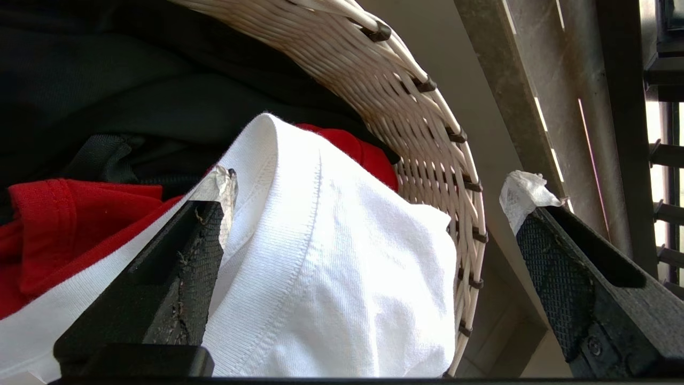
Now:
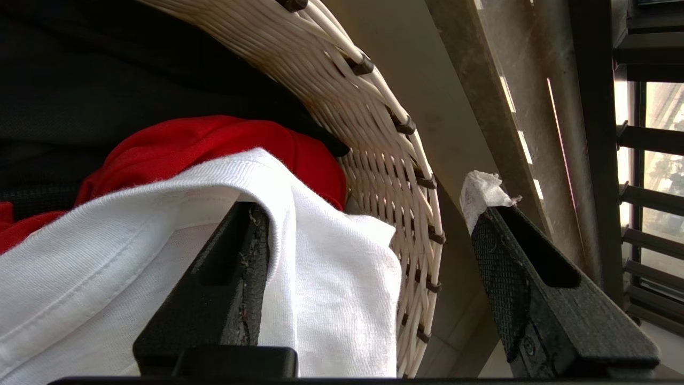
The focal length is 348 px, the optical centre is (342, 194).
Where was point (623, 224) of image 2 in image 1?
[658, 244]
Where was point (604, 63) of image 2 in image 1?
[634, 84]
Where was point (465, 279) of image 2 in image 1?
[493, 297]
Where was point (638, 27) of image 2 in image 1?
[668, 51]
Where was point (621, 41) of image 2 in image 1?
[652, 64]
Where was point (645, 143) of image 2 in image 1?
[679, 161]
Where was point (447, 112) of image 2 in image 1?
[480, 129]
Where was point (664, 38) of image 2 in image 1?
out of view
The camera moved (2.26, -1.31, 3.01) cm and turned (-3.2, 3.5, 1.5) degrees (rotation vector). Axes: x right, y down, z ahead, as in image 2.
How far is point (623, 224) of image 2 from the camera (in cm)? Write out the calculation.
Same point in image 1: (658, 244)
Lens distortion: too large to triangulate
Estimated depth: about 53.6 cm
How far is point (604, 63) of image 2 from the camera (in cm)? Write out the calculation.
Same point in image 1: (634, 84)
Lens distortion: small
Without the rotation = (634, 84) rotated by (3.2, -3.5, -1.5) degrees = (602, 61)
Parallax in x = 602 - 604 = -2 px, too small to triangulate
Estimated depth: about 32.7 cm
